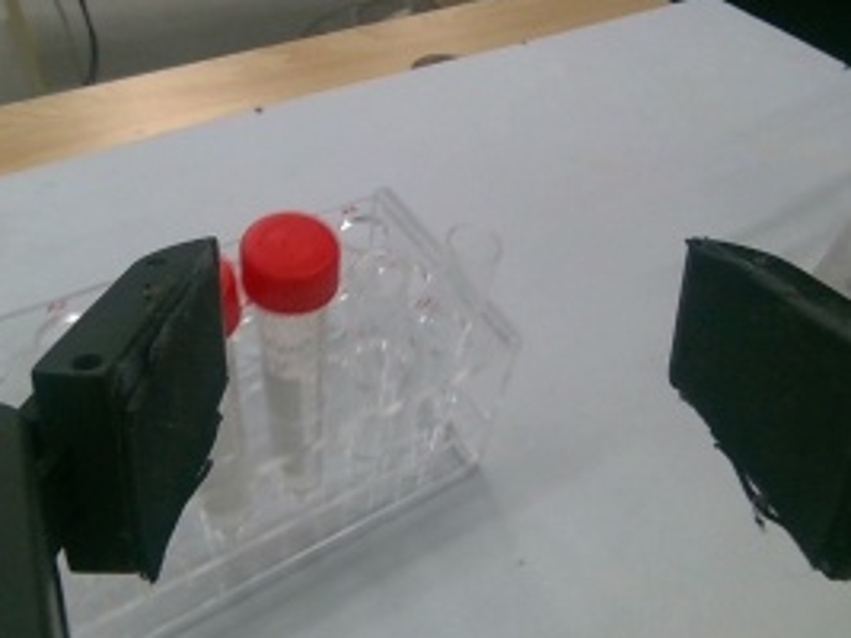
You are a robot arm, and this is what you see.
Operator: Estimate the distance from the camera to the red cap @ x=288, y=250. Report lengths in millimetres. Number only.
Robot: 142
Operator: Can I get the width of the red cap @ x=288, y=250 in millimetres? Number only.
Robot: 19
